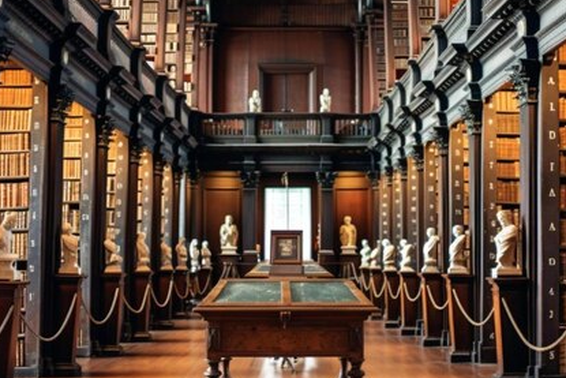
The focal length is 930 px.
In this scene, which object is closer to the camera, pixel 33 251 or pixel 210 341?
pixel 210 341

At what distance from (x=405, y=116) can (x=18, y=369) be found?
7.52 m

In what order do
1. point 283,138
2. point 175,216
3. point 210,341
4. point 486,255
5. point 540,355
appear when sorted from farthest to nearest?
point 283,138 > point 175,216 > point 486,255 > point 540,355 > point 210,341

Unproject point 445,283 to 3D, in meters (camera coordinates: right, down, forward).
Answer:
(1.74, 1.01, 9.91)

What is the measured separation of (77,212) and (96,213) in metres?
0.35

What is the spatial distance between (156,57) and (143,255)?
145 inches

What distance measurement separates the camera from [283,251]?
383 inches

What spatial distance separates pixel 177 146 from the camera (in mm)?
16305

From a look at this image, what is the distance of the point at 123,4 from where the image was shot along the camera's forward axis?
1401 centimetres

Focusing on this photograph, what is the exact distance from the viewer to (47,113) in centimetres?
812

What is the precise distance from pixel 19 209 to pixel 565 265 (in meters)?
4.74

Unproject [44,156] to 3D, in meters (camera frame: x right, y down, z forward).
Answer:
(-2.07, -0.28, 8.06)

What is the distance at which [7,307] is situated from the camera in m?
6.35

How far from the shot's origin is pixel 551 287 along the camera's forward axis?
23.3 feet

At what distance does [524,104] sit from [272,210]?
13103 mm

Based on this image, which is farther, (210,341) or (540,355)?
(540,355)

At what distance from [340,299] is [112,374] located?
11.0ft

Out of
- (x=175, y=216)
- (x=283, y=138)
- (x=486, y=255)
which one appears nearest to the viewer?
(x=486, y=255)

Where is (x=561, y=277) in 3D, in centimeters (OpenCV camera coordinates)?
(224, 71, 744)

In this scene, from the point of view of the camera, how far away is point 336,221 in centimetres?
1987

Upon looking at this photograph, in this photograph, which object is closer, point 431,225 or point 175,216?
point 431,225

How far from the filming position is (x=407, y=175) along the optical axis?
48.4 ft

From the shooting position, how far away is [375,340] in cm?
1109
